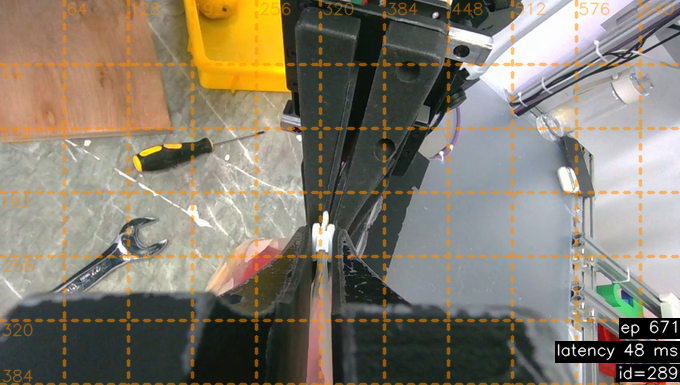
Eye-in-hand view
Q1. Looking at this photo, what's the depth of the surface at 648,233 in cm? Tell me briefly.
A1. Maybe 116.8 cm.

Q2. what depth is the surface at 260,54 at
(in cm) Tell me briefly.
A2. Maybe 50.1 cm.

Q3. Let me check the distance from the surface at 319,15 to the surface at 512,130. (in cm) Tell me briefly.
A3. It comes to 74.7 cm.

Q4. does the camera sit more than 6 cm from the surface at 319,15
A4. Yes.

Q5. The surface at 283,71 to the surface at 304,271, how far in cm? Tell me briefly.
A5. Close to 38.7 cm.

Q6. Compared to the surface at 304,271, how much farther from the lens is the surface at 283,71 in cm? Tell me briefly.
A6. Estimated 33.9 cm.

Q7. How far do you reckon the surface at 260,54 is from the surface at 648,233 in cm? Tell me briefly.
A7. Estimated: 138.9 cm.

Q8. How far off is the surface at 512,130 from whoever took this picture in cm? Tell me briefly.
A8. 75.1 cm or so.

